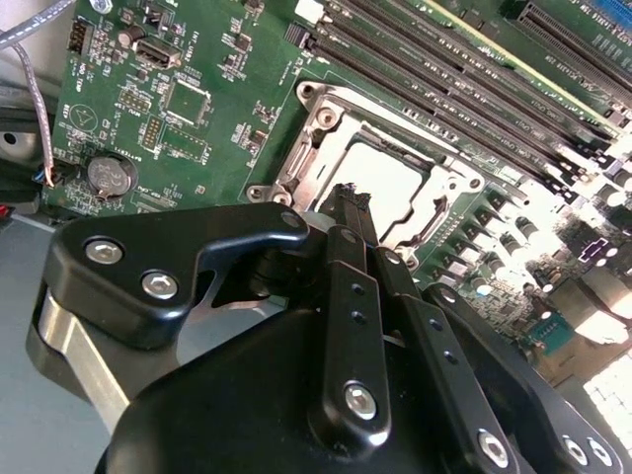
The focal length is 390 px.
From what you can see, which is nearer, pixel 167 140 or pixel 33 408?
pixel 33 408

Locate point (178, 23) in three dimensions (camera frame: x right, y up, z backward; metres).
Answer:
(-0.056, 0.086, -0.157)

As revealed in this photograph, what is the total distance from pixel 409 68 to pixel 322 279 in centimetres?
10.9

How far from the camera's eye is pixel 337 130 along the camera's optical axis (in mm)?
173

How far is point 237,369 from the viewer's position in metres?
0.069

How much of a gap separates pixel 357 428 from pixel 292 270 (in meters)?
0.057

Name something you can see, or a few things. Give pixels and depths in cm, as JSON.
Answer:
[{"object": "cover", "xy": [326, 129], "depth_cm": 17.7}, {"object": "cpu", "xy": [395, 178], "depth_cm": 18.4}]

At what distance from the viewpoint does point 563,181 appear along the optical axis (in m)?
0.186

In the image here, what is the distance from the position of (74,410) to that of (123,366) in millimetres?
103

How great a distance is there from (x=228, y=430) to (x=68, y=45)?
169mm

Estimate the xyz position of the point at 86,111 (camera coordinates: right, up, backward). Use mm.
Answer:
(-104, 56, -176)

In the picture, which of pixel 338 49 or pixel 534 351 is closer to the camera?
pixel 338 49

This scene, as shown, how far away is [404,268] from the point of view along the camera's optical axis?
0.129 metres

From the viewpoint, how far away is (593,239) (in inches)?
7.89

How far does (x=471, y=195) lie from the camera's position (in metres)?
0.199

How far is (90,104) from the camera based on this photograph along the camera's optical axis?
0.174 meters

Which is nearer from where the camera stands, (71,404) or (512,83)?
(71,404)

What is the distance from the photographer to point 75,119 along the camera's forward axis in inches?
7.00
